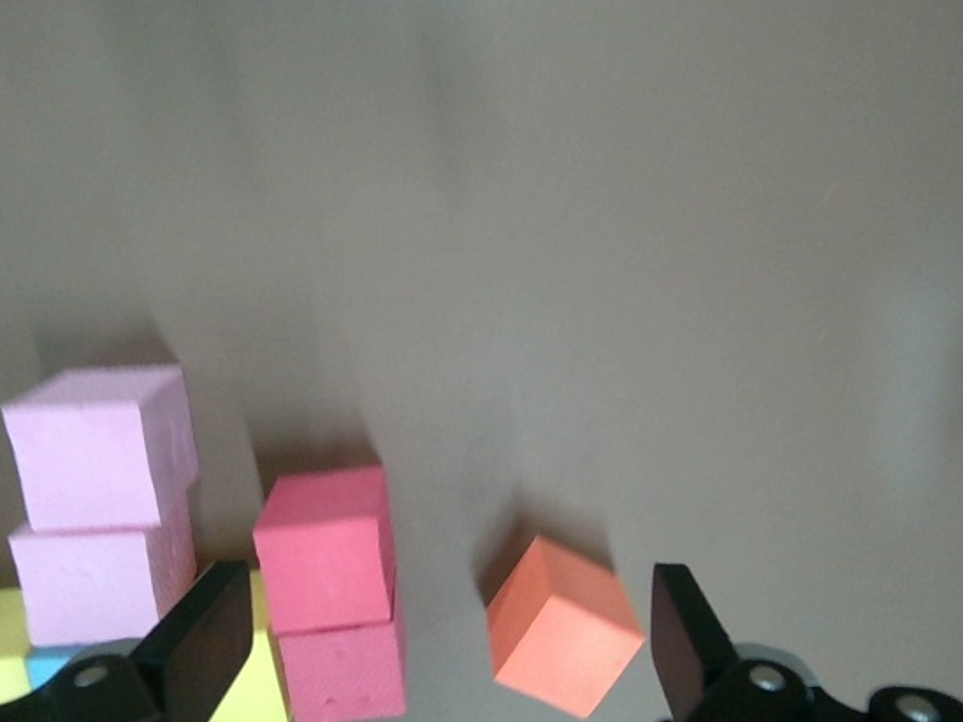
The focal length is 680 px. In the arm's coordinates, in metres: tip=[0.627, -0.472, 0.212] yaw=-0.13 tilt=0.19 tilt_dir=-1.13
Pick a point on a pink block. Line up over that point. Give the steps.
Pink block: at (104, 447)
Where the gripper would land: (433, 361)
Gap right in the image ≈ -0.152 m
Gap up in the image ≈ -0.018 m
Image right, in the arm's axes = (cos(yaw), sin(yaw)) = (cos(-0.13), sin(-0.13)) = (0.992, -0.130)
Image up, in the arm's axes = (-sin(yaw), cos(yaw)) = (0.130, 0.992)
Move = gap right × image right + gap up × image up = -0.152 × (0.992, -0.130) + (-0.018) × (0.130, 0.992) = (-0.153, 0.002) m
Target = tip + move = (0.627, -0.472) + (-0.153, 0.002) = (0.474, -0.470) m
Distance to move = √((-0.153)² + 0.002²) = 0.153 m
Lined up to begin with (within 0.02 m)? 0.153 ≥ 0.02, so no
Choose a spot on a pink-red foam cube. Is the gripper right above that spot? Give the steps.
Pink-red foam cube: at (345, 675)
Where the gripper would land: (433, 361)
Gap right in the image ≈ -0.050 m
Gap up in the image ≈ -0.139 m
Image right, in the arm's axes = (cos(yaw), sin(yaw)) = (cos(-0.13), sin(-0.13)) = (0.992, -0.130)
Image up, in the arm's axes = (-sin(yaw), cos(yaw)) = (0.130, 0.992)
Move = gap right × image right + gap up × image up = -0.050 × (0.992, -0.130) + (-0.139) × (0.130, 0.992) = (-0.068, -0.131) m
Target = tip + move = (0.627, -0.472) + (-0.068, -0.131) = (0.559, -0.603) m
Distance to move = √((-0.068)² + (-0.131)²) = 0.148 m
Lined up (within 0.02 m)? 0.148 ≥ 0.02, so no
